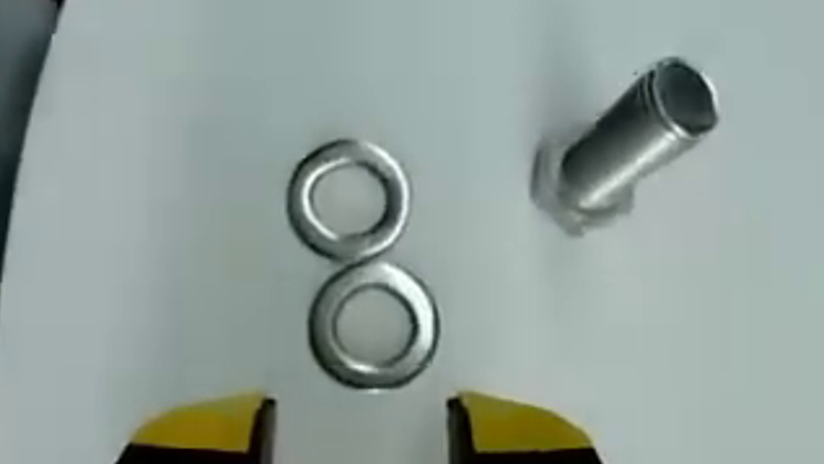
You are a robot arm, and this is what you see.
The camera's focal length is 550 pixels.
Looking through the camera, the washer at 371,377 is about 14.5 centimeters away.
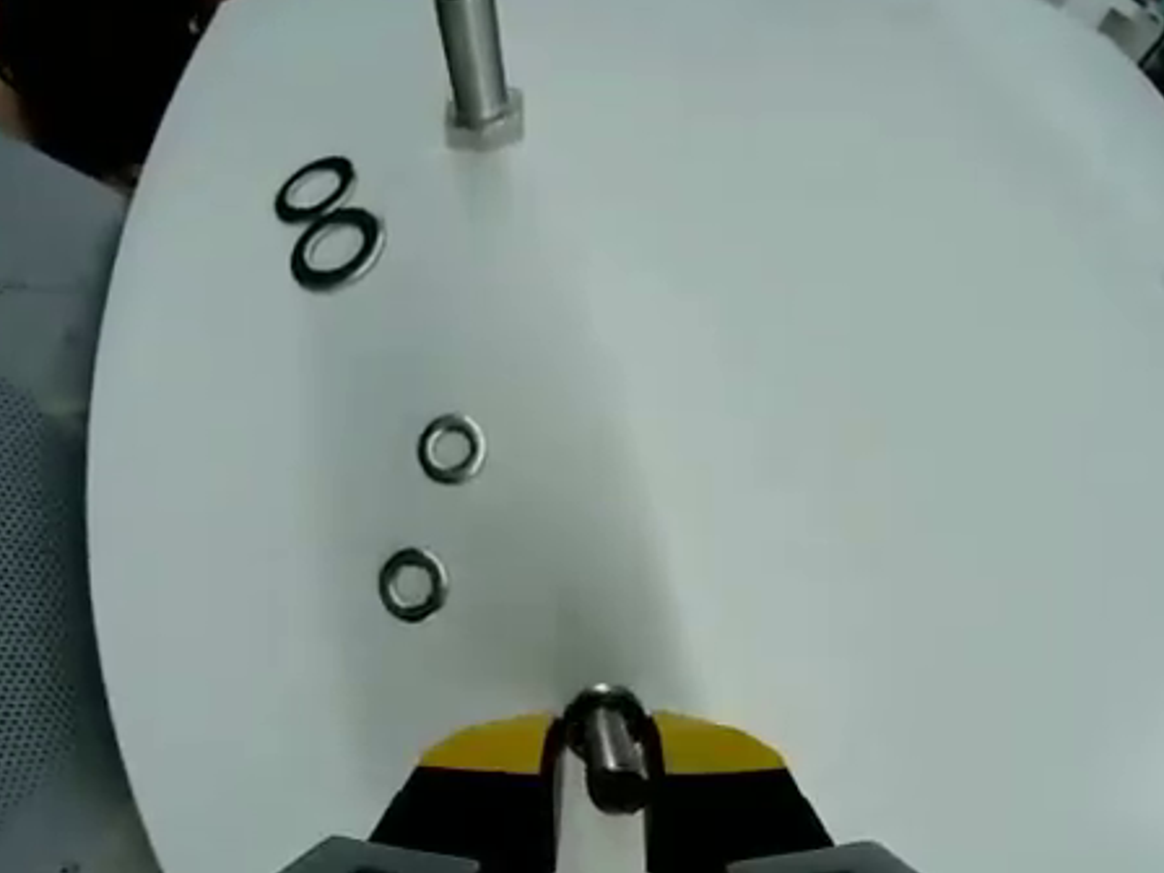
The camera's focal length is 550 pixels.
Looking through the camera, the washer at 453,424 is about 15.2 centimeters away.
